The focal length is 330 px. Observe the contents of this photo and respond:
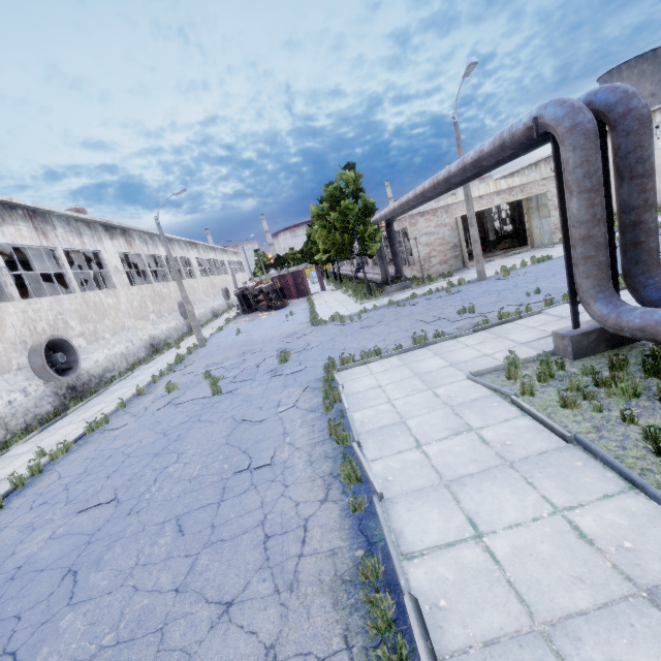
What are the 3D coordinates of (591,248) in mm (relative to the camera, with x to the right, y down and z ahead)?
(4984, -1569, 6316)

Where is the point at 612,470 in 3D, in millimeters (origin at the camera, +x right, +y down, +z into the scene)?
(3683, 1824, 4309)

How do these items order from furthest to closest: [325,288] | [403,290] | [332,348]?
[325,288]
[403,290]
[332,348]

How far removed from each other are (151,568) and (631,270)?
32.8 feet

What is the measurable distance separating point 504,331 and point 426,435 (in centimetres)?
587

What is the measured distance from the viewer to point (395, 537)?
4.14m

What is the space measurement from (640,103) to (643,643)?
7.90 metres

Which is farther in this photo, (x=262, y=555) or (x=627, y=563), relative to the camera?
(x=262, y=555)

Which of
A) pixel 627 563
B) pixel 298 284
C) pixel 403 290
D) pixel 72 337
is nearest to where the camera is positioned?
pixel 627 563

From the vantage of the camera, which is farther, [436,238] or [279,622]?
[436,238]

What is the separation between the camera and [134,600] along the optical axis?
4.35 m

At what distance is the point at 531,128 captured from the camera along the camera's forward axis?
6.80 m

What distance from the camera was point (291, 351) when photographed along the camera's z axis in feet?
49.3

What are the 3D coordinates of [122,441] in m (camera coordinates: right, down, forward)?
(-6.26, 3.34, 9.94)

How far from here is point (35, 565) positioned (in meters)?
5.55

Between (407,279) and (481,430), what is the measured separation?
870 inches

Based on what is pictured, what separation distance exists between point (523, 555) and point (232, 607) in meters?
3.35

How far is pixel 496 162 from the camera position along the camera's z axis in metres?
9.78

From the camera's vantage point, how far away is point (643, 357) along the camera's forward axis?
6.70 m

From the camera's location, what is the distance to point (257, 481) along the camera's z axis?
6152 mm

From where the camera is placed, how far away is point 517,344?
9031 mm

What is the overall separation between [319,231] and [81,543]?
820 inches
